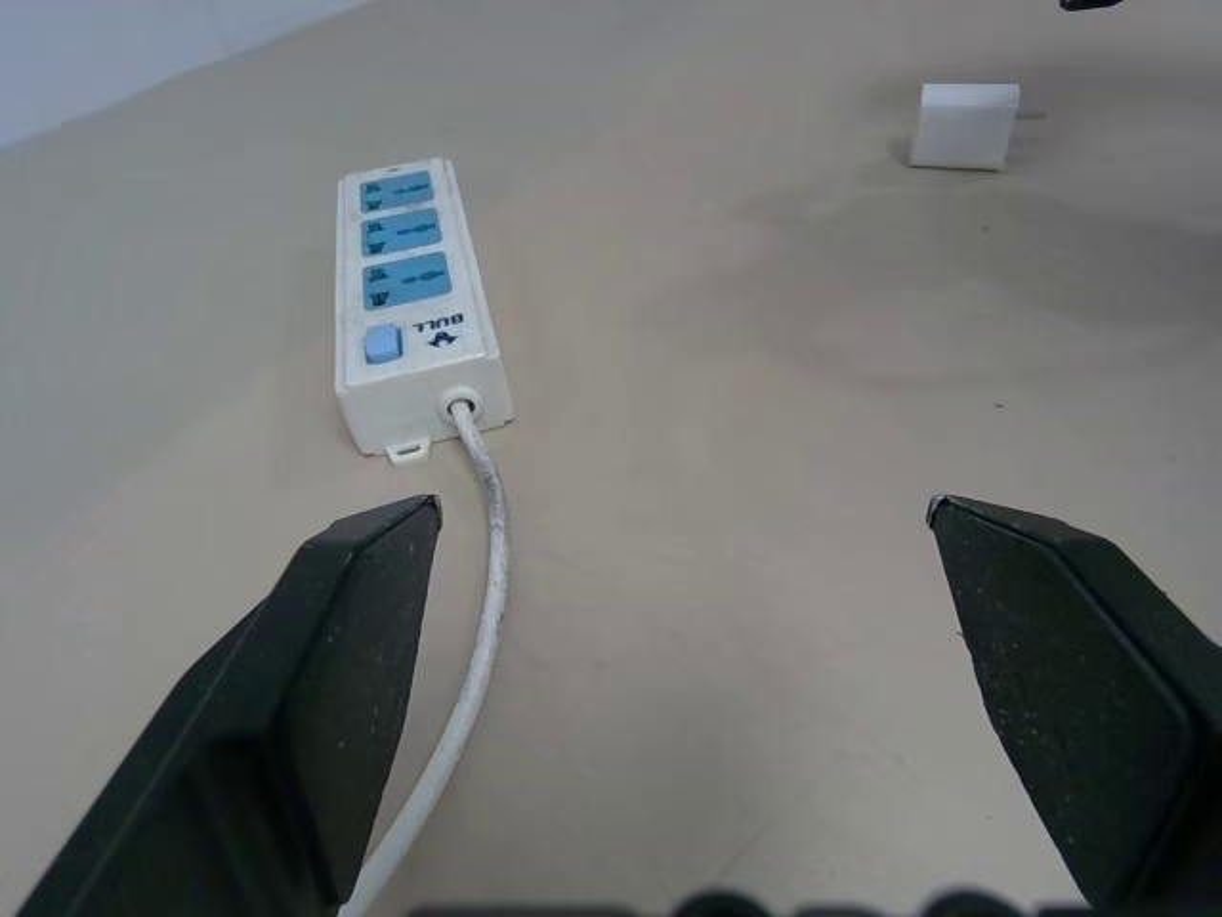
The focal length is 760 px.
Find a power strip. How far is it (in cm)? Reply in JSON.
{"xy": [417, 352], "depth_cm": 24.5}
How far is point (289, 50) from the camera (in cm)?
58.0
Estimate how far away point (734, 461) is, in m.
0.248
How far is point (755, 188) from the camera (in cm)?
36.7
